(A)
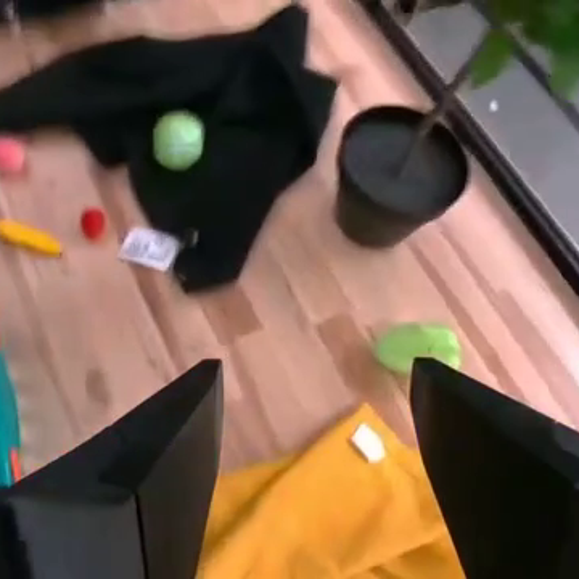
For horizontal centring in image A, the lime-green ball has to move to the right.
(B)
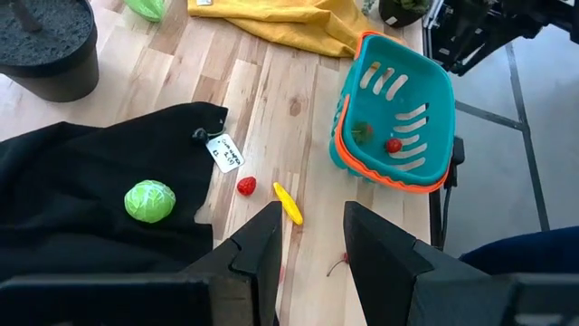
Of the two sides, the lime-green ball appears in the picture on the left.
